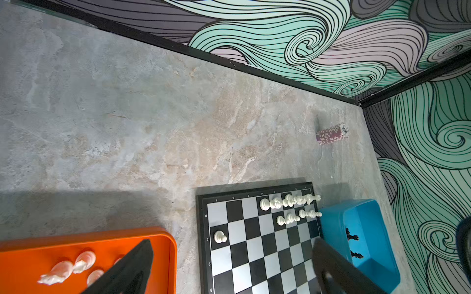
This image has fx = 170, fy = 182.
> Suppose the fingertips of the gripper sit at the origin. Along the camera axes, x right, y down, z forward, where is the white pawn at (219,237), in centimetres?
(-1.8, 7.1, 15.7)
